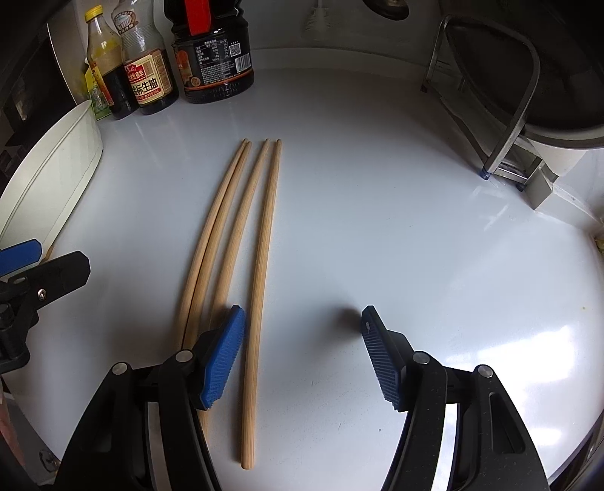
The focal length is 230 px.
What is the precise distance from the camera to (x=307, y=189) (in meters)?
0.164

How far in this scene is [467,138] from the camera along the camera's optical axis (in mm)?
191

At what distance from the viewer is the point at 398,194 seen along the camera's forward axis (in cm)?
16.4

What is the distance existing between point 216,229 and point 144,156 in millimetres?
156

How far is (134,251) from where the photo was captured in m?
0.142

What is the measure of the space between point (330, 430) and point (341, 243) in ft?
0.365

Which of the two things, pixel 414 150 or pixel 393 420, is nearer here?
pixel 393 420

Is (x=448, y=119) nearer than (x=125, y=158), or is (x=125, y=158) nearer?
(x=125, y=158)

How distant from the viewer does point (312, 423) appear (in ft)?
0.325

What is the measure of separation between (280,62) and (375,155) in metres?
0.270

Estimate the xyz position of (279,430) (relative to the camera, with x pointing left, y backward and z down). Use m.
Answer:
(0.012, -0.097, 0.091)

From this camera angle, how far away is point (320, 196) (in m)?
0.161

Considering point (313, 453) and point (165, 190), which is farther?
point (165, 190)

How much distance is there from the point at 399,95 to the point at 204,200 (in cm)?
29.6

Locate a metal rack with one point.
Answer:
[502,113]

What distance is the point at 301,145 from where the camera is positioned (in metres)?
0.187

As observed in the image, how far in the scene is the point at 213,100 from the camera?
23.5 cm

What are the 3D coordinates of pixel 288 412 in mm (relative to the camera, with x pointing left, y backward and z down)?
(8, -102, 81)
